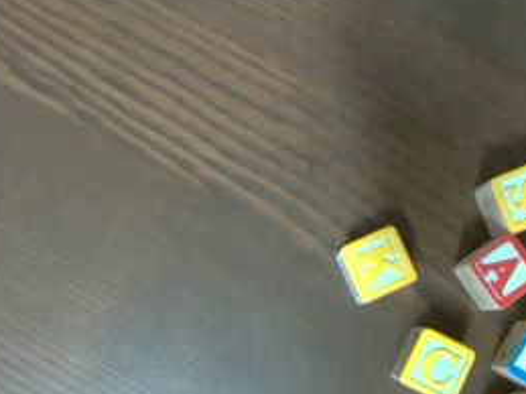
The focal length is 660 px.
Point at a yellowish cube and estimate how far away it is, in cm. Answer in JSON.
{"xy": [435, 360], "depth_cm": 32.7}
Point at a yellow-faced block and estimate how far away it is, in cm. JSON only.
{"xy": [376, 265], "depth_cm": 32.9}
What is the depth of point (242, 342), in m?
0.350
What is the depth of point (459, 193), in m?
0.367
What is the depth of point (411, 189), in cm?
36.5
